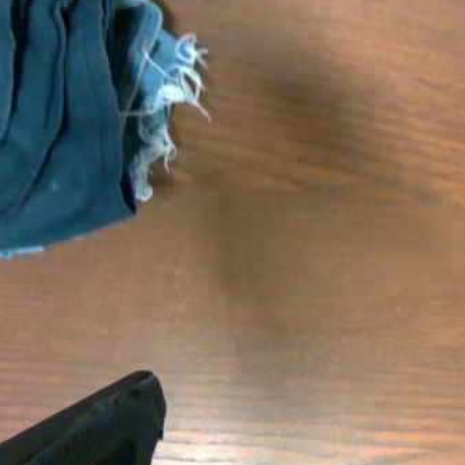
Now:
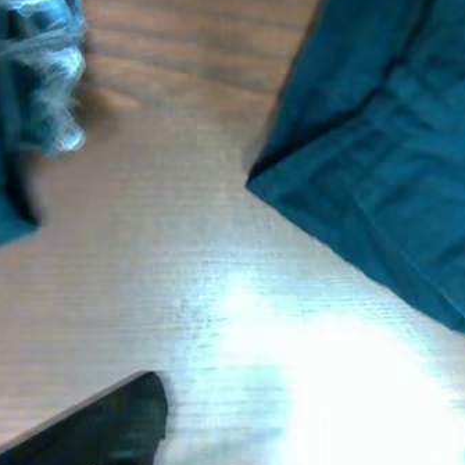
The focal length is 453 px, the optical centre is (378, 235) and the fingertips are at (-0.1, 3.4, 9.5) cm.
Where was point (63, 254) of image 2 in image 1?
[110, 280]
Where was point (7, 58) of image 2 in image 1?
[128, 120]
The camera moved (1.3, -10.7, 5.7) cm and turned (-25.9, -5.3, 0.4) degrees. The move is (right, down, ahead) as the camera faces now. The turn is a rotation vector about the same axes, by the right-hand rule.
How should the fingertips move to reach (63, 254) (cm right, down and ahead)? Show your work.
Match in image 1: (110, 280)
Lens distortion: small
With the camera's turn undone = (110, 280) rotated by (25.9, 5.3, -0.4) degrees = (150, 73)
Disparity in y = 73 - 254 = -181 px
Pixels from centre = 73 - 235 = -162 px
Depth = (focal length · move down - pixels from centre · move ahead) / disparity = (453 · (-10.7) - (-162) · 5.7) / (-181) = (-4847.1 - (-923.4)) / (-181) = -3923.7 / (-181) = 21.7 cm
Right of the camera ≈ -15.3 cm
Down from the camera ≈ 0.9 cm
From the fingertips = (right, down, depth) - fingertips = (-15.3, 0.9, 21.7) - (-0.1, 3.4, 9.5) = (-15.2, -2.5, 12.2) cm
Between the fingers? no
